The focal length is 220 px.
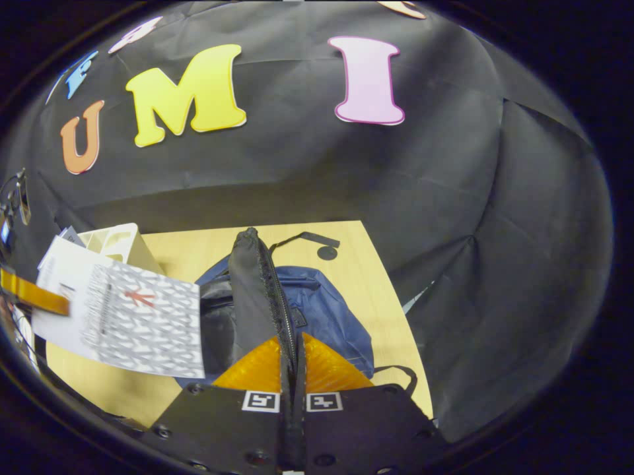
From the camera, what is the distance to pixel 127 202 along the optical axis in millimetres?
522

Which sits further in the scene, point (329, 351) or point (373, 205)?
point (373, 205)

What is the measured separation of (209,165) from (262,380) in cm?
58.4

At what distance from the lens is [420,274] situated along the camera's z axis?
2.615 ft

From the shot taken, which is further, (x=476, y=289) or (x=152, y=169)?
(x=476, y=289)

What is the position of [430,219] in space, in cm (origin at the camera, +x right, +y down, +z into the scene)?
(36.6, -7.4, 63.4)

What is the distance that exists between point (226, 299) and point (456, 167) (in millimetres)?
720

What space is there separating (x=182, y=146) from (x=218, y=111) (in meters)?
0.151

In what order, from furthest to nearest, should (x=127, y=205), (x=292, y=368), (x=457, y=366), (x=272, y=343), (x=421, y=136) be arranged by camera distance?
(x=457, y=366) > (x=127, y=205) > (x=421, y=136) > (x=272, y=343) > (x=292, y=368)

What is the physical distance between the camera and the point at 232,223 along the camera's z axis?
2.168 feet

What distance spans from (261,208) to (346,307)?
0.405 meters

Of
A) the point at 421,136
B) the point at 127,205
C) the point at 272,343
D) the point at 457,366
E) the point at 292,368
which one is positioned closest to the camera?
the point at 292,368

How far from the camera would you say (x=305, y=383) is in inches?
2.94

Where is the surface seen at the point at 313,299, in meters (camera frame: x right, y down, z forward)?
(-0.005, 0.138, 0.413)

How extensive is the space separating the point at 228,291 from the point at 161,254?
347 millimetres

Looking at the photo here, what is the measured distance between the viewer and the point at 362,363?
0.967ft

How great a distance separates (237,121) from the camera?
0.437 meters

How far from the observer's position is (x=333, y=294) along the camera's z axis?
1.367 feet

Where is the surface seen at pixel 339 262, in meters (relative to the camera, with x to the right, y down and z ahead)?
(0.060, 0.074, 0.570)

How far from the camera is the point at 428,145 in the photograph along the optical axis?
480 millimetres

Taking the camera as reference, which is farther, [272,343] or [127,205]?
[127,205]

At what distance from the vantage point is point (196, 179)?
0.521 metres

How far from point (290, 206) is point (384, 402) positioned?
2.015 ft
